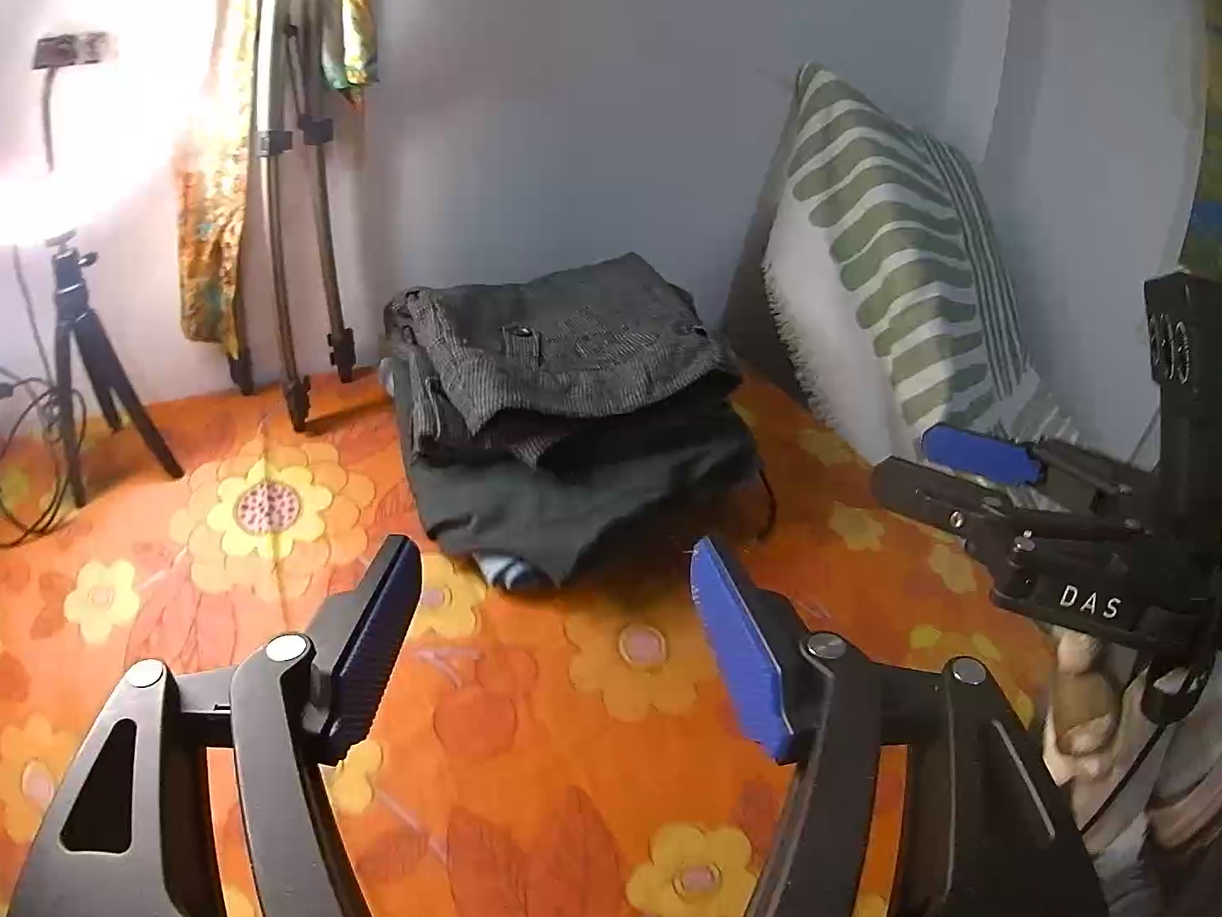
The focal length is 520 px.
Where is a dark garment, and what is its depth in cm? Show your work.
Pixel: (516, 370)
Endpoints: (410, 391), (721, 341)
Size in the image = √((721 - 410)² + (391 - 341)²) = 315 px
Physical size ≈ 22.7 cm
Depth = focal length × physical size / size in the image = 520 × 22.7 / 315 = 37.5 cm
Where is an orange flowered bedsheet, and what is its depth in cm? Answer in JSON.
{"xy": [555, 780], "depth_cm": 22.7}
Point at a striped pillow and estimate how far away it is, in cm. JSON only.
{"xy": [894, 202], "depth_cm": 49.7}
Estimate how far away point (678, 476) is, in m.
0.354
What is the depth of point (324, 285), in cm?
43.4
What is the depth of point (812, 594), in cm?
35.5
